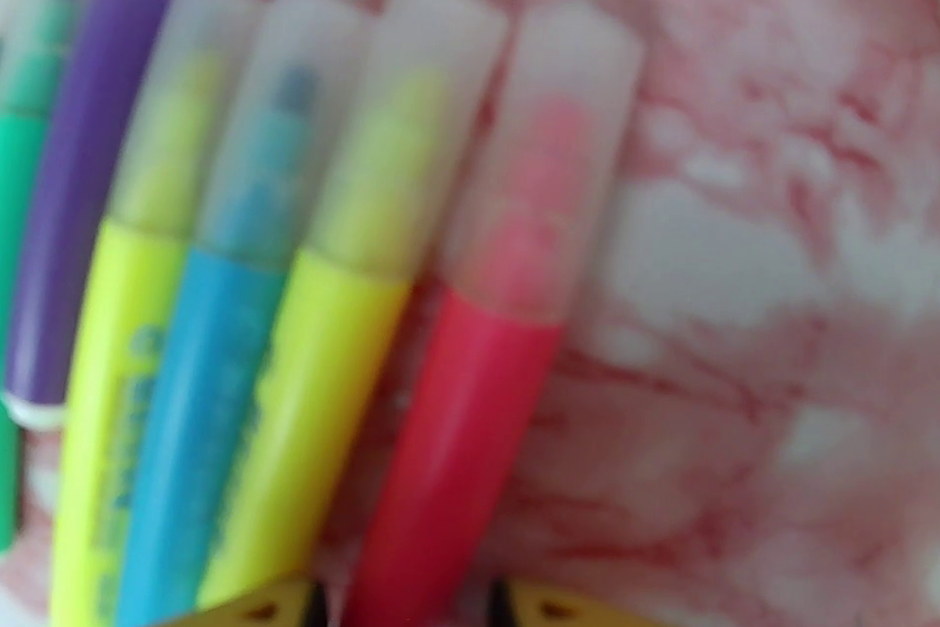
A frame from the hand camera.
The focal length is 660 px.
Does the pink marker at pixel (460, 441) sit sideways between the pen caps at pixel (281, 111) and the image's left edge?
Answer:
no
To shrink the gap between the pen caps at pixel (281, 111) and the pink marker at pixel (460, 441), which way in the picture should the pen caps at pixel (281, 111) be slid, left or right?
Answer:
right
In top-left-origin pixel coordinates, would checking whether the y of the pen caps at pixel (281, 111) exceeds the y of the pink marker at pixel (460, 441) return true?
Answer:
no
